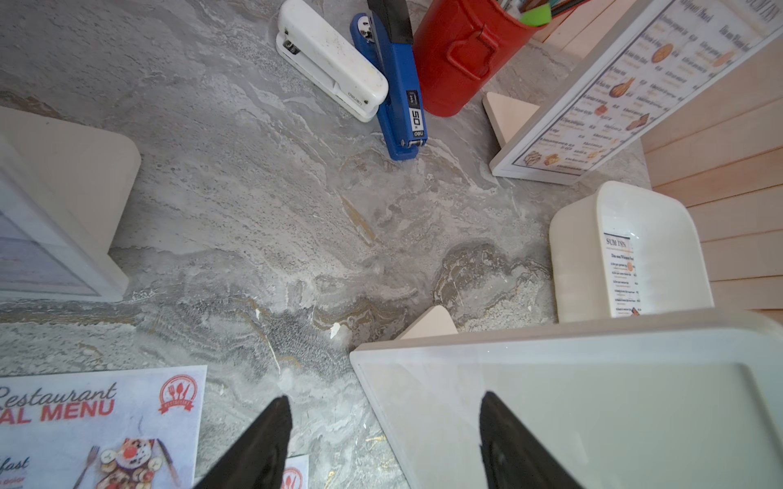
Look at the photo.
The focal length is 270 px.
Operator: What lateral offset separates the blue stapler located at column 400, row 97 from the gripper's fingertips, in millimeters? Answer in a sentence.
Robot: The left-right offset of the blue stapler located at column 400, row 97 with respect to the end effector is 15 millimetres to the right.
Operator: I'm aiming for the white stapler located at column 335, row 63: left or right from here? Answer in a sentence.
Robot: From the hand's current position, the white stapler located at column 335, row 63 is to the left.
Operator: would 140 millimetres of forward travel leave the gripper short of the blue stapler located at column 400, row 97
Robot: Yep.
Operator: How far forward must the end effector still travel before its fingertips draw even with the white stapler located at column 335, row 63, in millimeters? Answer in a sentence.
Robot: Along where the gripper points, the separation between its tips and the white stapler located at column 335, row 63 is 210 millimetres.
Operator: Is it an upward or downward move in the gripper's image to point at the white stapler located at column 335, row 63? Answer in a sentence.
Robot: To line up on the white stapler located at column 335, row 63, the camera view shows the gripper should go up.
